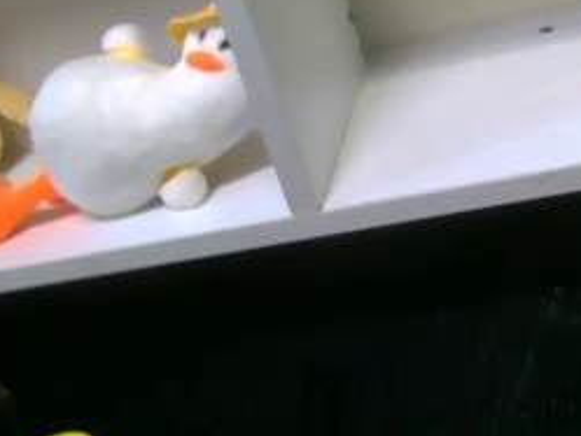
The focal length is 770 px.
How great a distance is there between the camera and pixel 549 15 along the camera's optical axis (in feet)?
1.468

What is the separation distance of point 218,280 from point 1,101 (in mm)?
172

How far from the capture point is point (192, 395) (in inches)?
15.44

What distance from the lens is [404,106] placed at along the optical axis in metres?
0.391

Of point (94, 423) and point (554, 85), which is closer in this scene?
point (554, 85)

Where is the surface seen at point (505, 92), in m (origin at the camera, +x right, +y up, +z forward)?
(0.107, 0.063, 0.367)

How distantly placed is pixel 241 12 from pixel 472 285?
19.0 centimetres

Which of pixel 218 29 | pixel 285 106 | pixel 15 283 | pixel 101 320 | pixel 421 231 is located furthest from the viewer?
pixel 101 320

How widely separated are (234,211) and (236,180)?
0.088 ft

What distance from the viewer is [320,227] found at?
329 millimetres

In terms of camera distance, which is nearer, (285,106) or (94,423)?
(285,106)

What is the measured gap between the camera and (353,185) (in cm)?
33.5

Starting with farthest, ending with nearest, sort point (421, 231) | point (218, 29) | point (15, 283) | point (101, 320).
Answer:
point (101, 320) → point (421, 231) → point (15, 283) → point (218, 29)

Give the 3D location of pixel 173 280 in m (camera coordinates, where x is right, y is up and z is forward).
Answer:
(-0.070, -0.038, 0.488)

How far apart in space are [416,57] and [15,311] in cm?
30.6

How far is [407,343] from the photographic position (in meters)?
0.369

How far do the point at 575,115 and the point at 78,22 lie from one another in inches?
11.99

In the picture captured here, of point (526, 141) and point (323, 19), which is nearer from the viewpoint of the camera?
point (526, 141)

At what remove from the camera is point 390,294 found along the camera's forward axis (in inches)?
15.95

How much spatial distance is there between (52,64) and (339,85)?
0.201 metres

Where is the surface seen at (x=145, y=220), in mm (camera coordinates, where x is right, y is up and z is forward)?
(-66, -1, 371)

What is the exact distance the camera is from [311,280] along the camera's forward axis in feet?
1.447

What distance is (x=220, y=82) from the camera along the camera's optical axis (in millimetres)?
340
